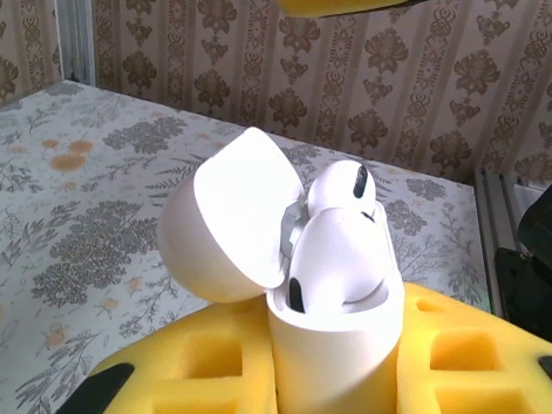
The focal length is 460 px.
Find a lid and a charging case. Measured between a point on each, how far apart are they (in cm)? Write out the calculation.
Lid: at (223, 235), depth ≈ 6.2 cm
Charging case: at (334, 358), depth ≈ 6.1 cm
Offset in the image plane ≈ 2.2 cm
Depth offset = 6.2 - 6.1 = 0.1 cm
Total distance = √(offset in the image plane² + depth offset²) = √(2.2² + 0.1²) = 2.2 cm
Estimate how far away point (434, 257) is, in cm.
54.1
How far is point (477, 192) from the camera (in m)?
0.693
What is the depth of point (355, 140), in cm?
78.6
